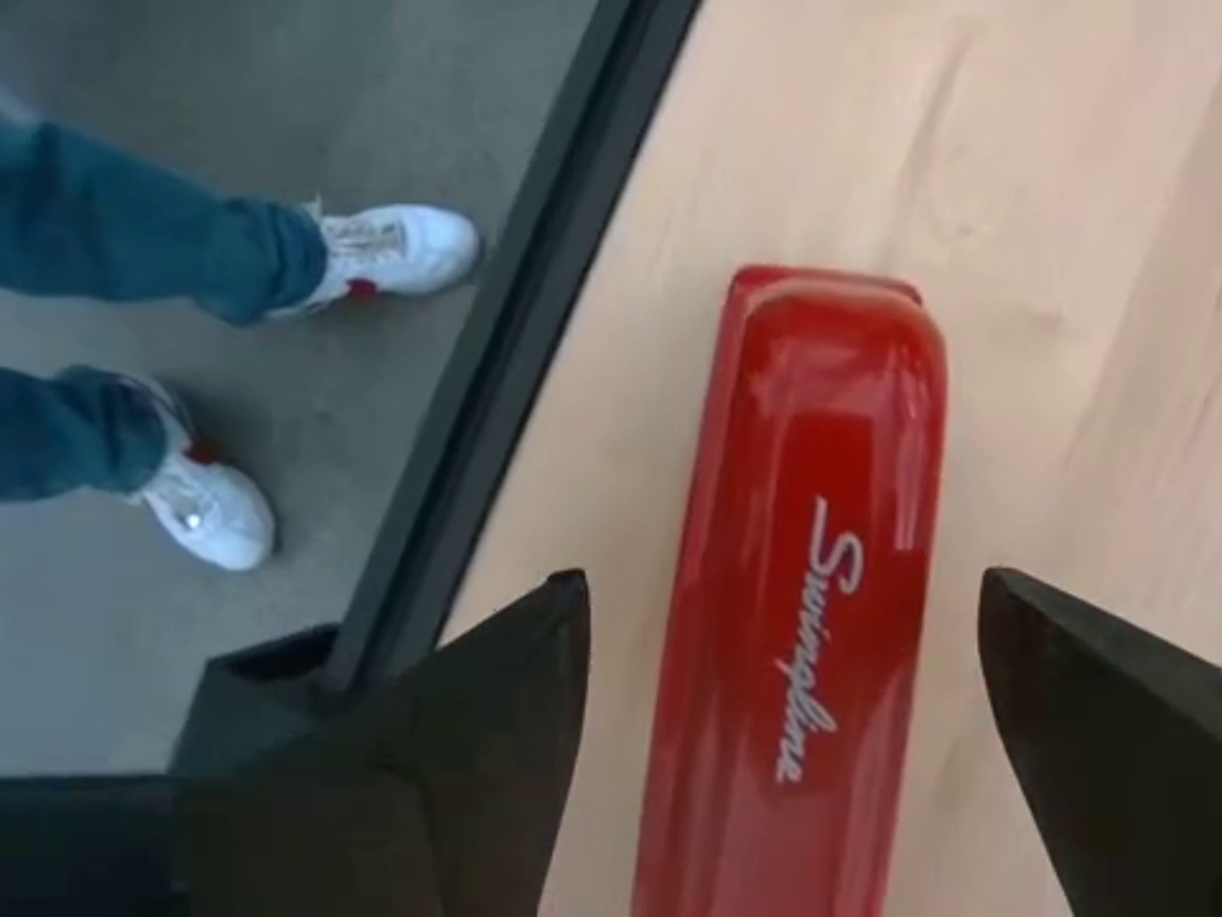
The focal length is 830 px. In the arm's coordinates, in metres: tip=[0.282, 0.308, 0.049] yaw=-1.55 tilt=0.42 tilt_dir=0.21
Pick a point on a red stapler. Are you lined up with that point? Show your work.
Red stapler: at (798, 612)
Spot straight below the gripper: (795, 604)
Gap right in the image ~ 0.001 m
Gap up in the image ~ 0.000 m
Image right, in the arm's axes = (cos(yaw), sin(yaw)) = (cos(-1.55), sin(-1.55)) = (0.021, -1.000)
Image up, in the arm's axes = (-sin(yaw), cos(yaw)) = (1.000, 0.021)
Move = gap right * image right + gap up * image up = 0.001 * (0.021, -1.000) + 0.000 * (1.000, 0.021) = (0.000, -0.001) m
Goal = tip + move = (0.282, 0.308) + (0.000, -0.001) = (0.282, 0.307) m
Distance to move = sqrt(0.000**2 + (-0.001)**2) = 0.001 m
Lined up (within 0.02 m)? 0.001 < 0.02, so yes
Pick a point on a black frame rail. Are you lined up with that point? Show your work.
Black frame rail: at (520, 334)
Spot straight below the gripper: (795, 604)
Gap right in the image ~ -0.054 m
Gap up in the image ~ 0.047 m
Image right, in the arm's axes = (cos(yaw), sin(yaw)) = (cos(-1.55), sin(-1.55)) = (0.021, -1.000)
Image up, in the arm's axes = (-sin(yaw), cos(yaw)) = (1.000, 0.021)
Move = gap right * image right + gap up * image up = -0.054 * (0.021, -1.000) + 0.047 * (1.000, 0.021) = (0.046, 0.055) m
Goal = tip + move = (0.282, 0.308) + (0.046, 0.055) = (0.328, 0.363) m
Distance to move = sqrt(0.046**2 + 0.055**2) = 0.072 m
Lined up (within 0.02 m)? 0.072 >= 0.02, so no
